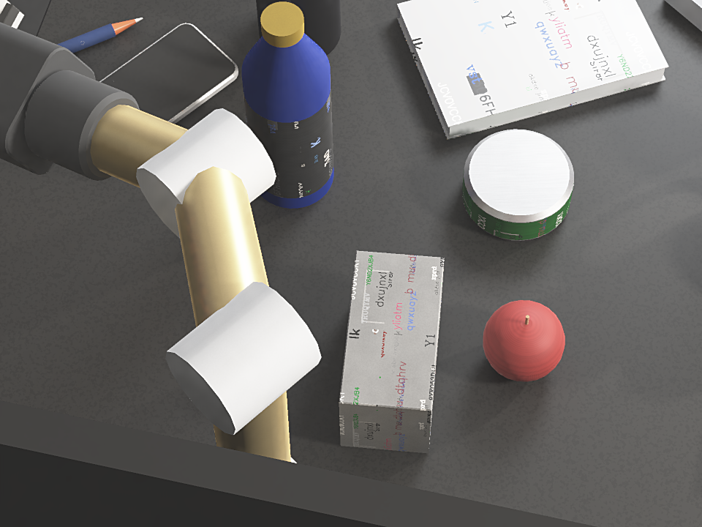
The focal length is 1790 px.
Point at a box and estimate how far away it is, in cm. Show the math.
Location: (391, 352)
Endpoints: (382, 448), (398, 254)
Size in the image = √((398 - 382)² + (448 - 254)²) = 195 px
True size ≈ 14.1 cm
Distance = focal length × true size / size in the image = 1790 × 14.1 / 195 = 129.4 cm
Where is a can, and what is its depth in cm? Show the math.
Location: (518, 184)
Endpoints: (462, 185), (573, 185)
Size in the image = 573 - 462 = 111 px
True size ≈ 8.5 cm
Distance = focal length × true size / size in the image = 1790 × 8.5 / 111 = 137.1 cm
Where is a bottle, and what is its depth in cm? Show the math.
Location: (290, 107)
Endpoints: (245, 106), (330, 103)
Size in the image = √((330 - 245)² + (106 - 103)²) = 85 px
True size ≈ 6.2 cm
Distance = focal length × true size / size in the image = 1790 × 6.2 / 85 = 130.6 cm
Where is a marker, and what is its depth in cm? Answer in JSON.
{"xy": [96, 36], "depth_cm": 147.0}
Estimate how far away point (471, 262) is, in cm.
137.2
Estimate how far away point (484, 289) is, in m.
1.36
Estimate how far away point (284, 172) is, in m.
1.35
